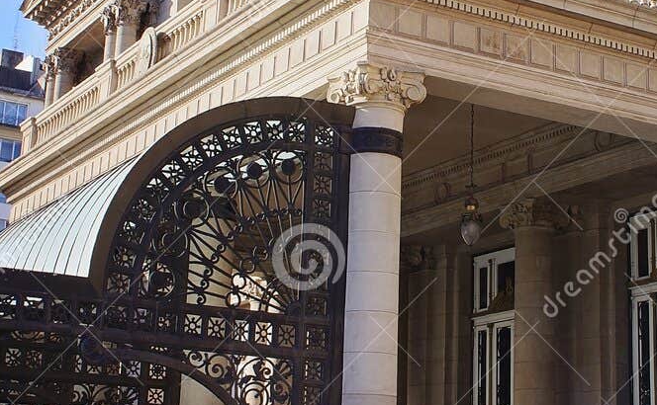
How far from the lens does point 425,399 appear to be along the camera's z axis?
78.2ft

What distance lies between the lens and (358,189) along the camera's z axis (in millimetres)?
14107

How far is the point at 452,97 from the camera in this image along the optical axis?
1506 cm

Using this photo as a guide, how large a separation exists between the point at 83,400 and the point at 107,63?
686 cm

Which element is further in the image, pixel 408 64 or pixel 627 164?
pixel 627 164

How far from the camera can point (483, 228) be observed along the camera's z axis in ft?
70.4

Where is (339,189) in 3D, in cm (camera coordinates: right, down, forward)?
(14, -15, 1427)

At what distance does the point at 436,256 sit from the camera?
78.9ft

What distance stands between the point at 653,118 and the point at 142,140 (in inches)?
325

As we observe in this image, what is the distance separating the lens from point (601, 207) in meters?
20.6

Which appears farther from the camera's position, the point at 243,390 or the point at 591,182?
the point at 591,182

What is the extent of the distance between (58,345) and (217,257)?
4.67 metres

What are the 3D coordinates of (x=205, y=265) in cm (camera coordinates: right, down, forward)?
(-134, 69, 1410)

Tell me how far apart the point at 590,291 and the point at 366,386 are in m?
7.85

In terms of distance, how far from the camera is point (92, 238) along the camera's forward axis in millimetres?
13698

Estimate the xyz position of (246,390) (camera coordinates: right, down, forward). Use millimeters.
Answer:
(-869, 2037, 13891)

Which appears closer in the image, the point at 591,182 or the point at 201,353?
the point at 201,353

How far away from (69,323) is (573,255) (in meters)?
10.2

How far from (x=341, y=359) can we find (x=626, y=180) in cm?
742

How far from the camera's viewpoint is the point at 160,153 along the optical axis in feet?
46.1

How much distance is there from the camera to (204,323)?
13842 millimetres
